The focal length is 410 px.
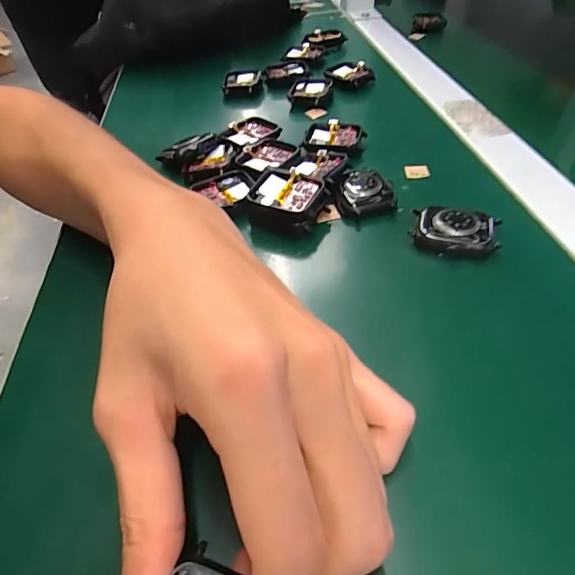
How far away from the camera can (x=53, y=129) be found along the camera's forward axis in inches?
9.57

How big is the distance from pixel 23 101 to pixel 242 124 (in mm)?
155

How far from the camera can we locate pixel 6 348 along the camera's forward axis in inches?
46.39

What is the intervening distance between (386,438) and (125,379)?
0.302 feet

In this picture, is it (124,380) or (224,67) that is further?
(224,67)

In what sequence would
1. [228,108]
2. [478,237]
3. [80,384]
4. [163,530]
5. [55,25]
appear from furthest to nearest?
[55,25]
[228,108]
[478,237]
[80,384]
[163,530]

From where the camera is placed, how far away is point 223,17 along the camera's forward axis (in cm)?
49.4

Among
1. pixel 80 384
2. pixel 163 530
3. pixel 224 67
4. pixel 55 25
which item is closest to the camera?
pixel 163 530

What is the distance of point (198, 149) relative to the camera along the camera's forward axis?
31.4 cm

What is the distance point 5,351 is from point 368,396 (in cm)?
132.6

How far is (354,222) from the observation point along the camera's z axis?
0.26 m

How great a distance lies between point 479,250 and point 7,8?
108.8 cm

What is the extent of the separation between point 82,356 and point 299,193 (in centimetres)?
15.3

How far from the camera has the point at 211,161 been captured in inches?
12.27

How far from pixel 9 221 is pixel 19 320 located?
626mm

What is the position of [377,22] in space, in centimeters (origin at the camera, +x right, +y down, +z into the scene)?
(11.8, -34.6, 53.8)

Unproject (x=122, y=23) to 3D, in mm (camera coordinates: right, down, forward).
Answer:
(-185, -296, 463)

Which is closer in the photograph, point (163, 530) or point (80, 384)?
point (163, 530)

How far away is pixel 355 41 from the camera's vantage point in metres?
0.49

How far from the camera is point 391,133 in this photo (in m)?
0.33

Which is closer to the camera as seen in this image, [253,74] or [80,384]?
[80,384]

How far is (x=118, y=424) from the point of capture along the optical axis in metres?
0.13

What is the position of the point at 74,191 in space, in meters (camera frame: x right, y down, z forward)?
(-0.111, -0.050, 0.215)
